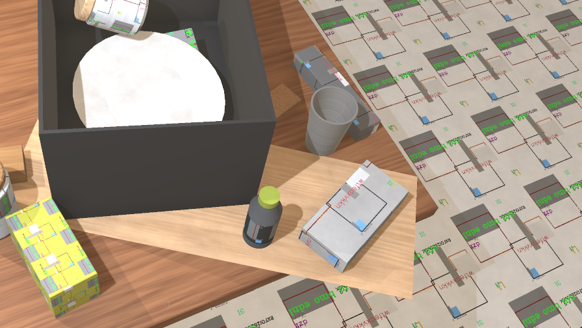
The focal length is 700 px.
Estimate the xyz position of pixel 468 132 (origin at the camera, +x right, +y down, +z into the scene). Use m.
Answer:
(0.586, -0.104, 2.304)

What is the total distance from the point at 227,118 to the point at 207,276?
0.961ft

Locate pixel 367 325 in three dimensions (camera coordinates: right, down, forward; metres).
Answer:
(0.206, 0.431, 1.866)

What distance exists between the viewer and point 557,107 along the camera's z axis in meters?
2.441

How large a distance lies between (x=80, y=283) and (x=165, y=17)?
55.8 centimetres

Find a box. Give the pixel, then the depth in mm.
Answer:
(53, 256), 923 mm

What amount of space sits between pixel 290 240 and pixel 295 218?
39mm

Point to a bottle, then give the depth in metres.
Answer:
[262, 218], 0.994 metres

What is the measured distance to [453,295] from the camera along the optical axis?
1.960 meters

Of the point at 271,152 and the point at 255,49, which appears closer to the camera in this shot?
the point at 255,49

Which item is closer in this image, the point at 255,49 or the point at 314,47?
the point at 255,49

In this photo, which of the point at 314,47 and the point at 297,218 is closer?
the point at 297,218

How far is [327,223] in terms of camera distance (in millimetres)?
1067

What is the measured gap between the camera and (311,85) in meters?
1.256

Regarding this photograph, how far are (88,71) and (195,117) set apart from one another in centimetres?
18.0

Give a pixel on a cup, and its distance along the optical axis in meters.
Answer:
[331,110], 1.169 meters

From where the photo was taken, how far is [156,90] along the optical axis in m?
1.126

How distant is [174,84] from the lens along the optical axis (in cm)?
114.1

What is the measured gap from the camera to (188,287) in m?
1.012

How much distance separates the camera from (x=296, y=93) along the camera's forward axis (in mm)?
1249

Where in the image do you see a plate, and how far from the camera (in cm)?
[146, 82], 112.6 cm
